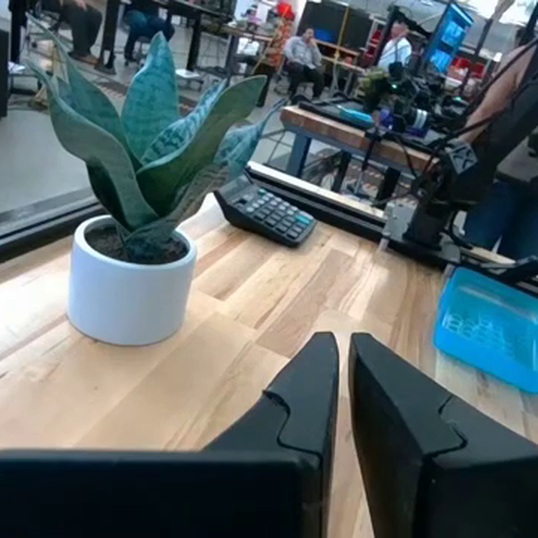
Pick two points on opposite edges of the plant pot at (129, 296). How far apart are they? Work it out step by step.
Physical size: about 9.1 cm
Opposite edges: (71, 271), (187, 295)
Size in pixels = sqrt((187 - 71)^2 + (295 - 271)^2) = 118 px
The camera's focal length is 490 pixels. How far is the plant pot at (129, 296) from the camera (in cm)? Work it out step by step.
Depth = focal length * physical size / size in pixels = 490 * 9.1 / 118 = 37.8 cm
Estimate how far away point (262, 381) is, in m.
0.406
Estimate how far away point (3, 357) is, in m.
0.344
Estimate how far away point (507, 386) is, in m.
0.513
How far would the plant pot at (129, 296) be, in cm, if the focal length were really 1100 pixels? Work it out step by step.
Depth = focal length * physical size / size in pixels = 1100 * 9.1 / 118 = 84.8 cm
